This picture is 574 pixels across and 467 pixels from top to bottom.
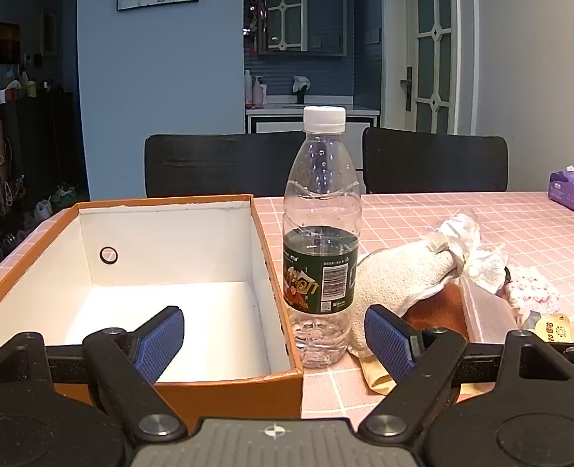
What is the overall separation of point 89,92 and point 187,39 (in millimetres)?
585

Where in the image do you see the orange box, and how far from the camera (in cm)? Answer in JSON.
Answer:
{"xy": [13, 289], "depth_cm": 24.6}

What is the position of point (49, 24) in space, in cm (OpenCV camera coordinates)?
(-234.0, -205.4, 289.1)

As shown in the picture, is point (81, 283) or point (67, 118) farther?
point (67, 118)

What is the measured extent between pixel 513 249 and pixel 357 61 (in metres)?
2.131

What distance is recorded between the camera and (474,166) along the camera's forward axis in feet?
2.883

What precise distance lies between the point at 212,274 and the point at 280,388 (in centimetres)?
29.7

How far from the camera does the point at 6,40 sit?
2239 mm

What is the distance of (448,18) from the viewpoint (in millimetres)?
1417

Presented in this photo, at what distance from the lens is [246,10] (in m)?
1.992

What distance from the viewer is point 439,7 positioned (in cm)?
147.1

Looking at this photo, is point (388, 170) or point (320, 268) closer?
point (320, 268)

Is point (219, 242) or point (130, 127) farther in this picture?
point (130, 127)

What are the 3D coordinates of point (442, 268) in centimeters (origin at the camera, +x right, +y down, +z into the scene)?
(12.6, 2.9, 29.5)

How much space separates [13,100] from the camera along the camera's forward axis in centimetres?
217.7

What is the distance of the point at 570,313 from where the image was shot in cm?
37.7

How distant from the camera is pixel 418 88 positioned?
1.826 m

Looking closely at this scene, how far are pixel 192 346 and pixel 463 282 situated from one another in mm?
254
